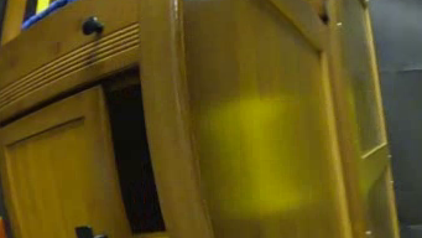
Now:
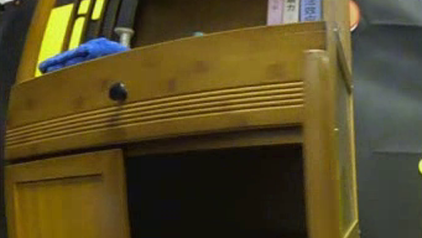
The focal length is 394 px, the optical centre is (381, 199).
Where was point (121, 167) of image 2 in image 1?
[103, 106]
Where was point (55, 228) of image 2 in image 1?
[46, 186]
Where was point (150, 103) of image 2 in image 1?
[126, 31]
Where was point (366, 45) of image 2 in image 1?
out of view
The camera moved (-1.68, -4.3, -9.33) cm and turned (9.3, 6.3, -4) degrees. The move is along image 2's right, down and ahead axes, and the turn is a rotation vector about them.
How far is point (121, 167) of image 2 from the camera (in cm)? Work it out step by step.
In image 1: (103, 106)
Lens distortion: too large to triangulate
Depth by eye ~ 44.6 cm
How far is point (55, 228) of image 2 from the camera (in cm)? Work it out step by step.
In image 1: (46, 186)
Lens distortion: too large to triangulate
Depth by eye ~ 44.1 cm
